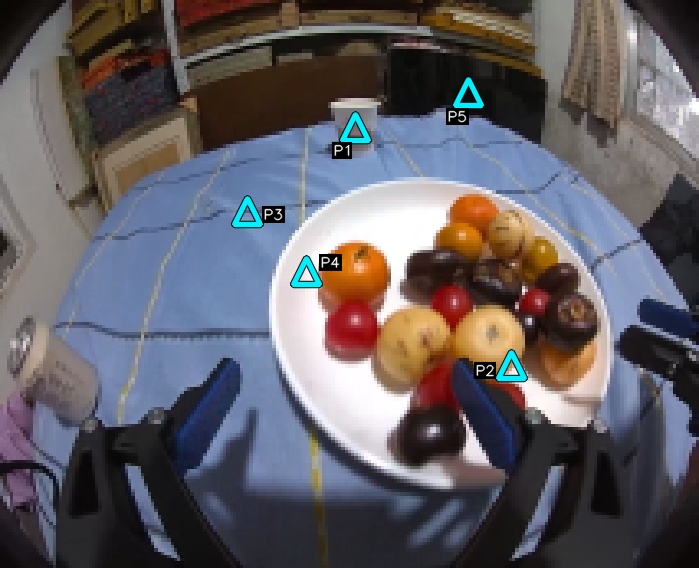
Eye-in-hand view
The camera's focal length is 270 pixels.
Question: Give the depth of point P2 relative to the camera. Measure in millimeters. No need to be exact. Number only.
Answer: 120

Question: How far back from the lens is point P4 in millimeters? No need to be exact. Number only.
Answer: 188

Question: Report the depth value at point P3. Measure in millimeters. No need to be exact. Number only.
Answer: 294

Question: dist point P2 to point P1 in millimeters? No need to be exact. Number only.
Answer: 350

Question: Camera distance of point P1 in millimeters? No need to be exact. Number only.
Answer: 331

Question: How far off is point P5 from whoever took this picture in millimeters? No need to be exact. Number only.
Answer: 940

